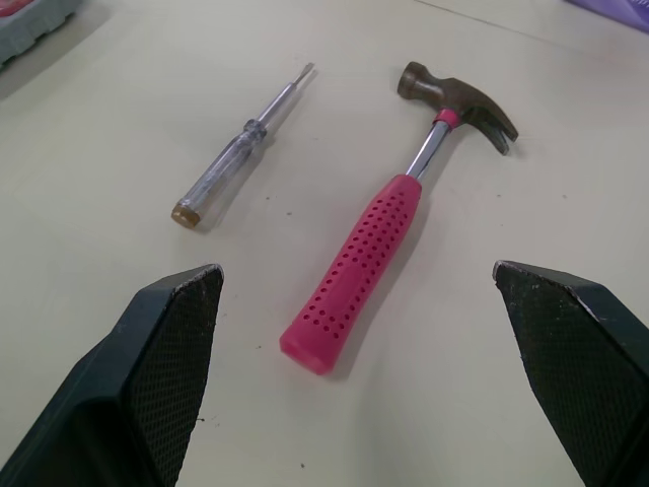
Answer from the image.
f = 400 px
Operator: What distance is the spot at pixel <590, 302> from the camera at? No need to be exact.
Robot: The depth is 7 cm.
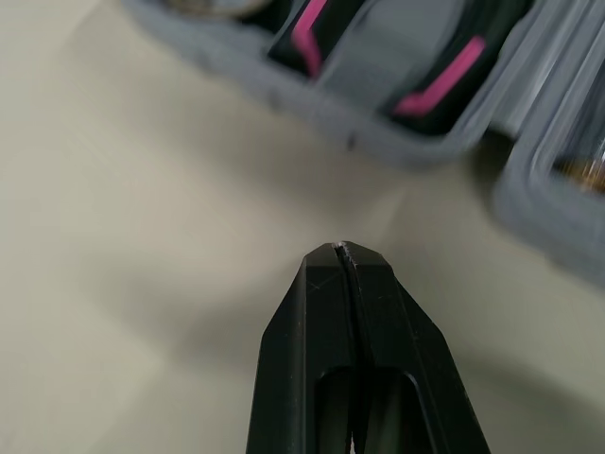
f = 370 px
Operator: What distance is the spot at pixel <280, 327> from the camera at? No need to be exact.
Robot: The depth is 7 cm.
